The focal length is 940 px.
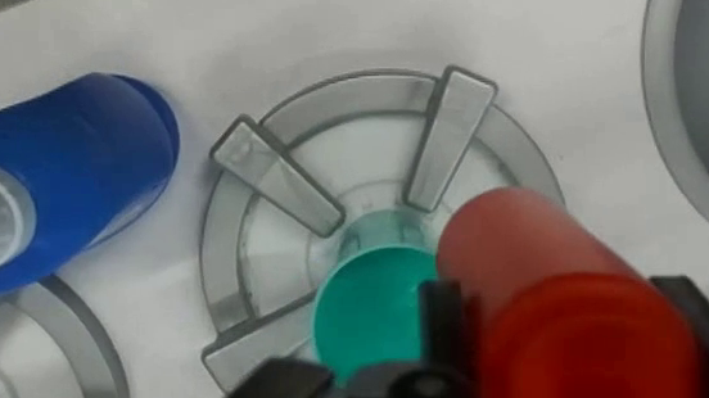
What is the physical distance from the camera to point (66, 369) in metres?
0.341

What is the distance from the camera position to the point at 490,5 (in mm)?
321

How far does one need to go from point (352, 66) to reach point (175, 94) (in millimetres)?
61

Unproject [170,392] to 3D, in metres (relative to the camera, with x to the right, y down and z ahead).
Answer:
(-0.068, 0.071, 0.347)

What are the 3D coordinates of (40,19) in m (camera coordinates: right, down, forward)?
(-0.105, -0.060, 0.325)

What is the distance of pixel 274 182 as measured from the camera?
1.012 ft

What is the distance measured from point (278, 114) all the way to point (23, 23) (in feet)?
0.297

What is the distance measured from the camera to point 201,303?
0.341 m

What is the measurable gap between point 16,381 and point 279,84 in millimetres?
143

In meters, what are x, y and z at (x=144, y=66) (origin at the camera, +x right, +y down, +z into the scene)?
(-0.071, -0.045, 0.327)

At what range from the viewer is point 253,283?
0.338 metres

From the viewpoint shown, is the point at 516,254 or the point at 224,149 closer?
the point at 516,254

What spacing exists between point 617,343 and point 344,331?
0.418 feet

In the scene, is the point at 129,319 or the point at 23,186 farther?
the point at 129,319

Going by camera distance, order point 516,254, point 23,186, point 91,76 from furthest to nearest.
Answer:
point 91,76, point 23,186, point 516,254

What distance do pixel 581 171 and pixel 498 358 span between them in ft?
0.655

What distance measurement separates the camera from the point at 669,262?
0.334m

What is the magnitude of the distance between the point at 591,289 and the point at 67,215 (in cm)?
15.0

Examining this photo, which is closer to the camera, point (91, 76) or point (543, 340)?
point (543, 340)

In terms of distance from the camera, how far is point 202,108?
32.9 cm

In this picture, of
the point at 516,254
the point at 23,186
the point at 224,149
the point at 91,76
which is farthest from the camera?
the point at 224,149

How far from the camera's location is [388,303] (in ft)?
0.839

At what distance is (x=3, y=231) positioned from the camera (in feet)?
0.717
